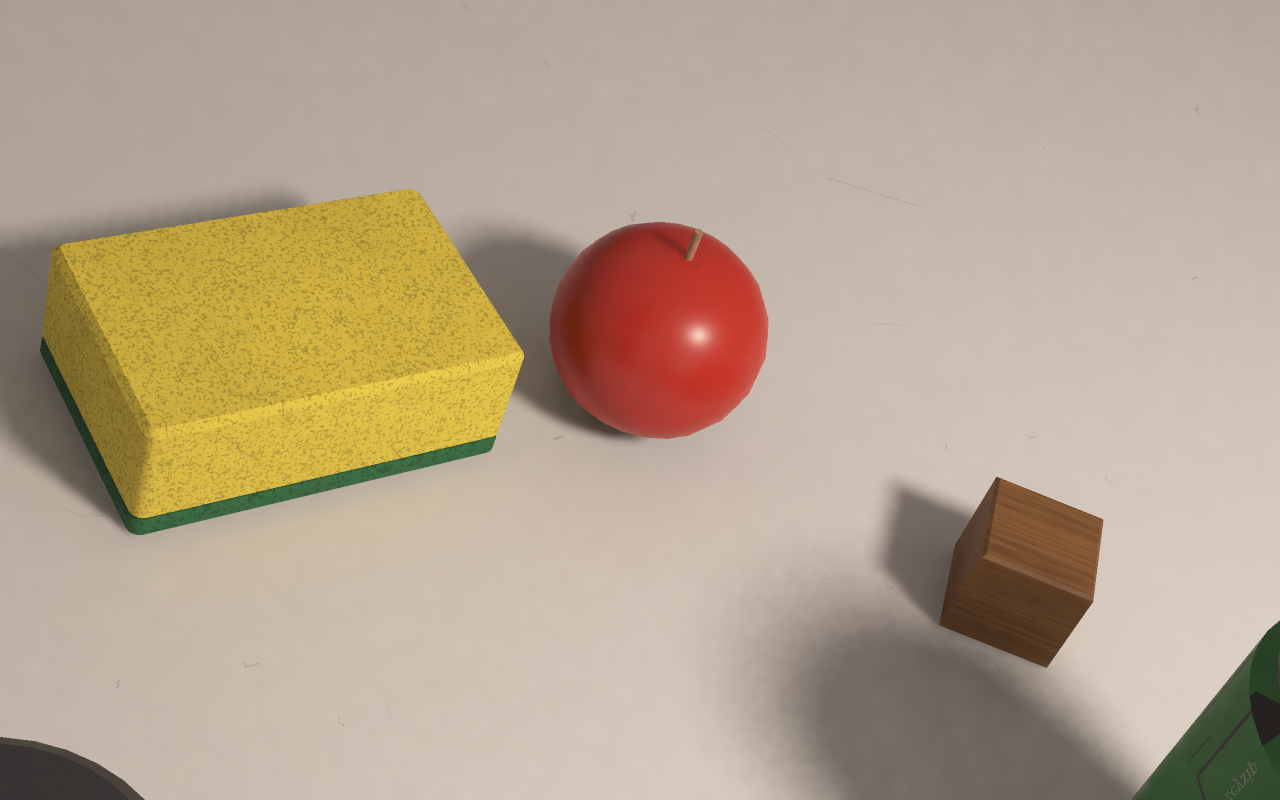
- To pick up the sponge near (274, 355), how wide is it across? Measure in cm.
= 8.0
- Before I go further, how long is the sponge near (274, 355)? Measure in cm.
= 11.9
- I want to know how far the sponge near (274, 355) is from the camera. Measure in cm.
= 55.4
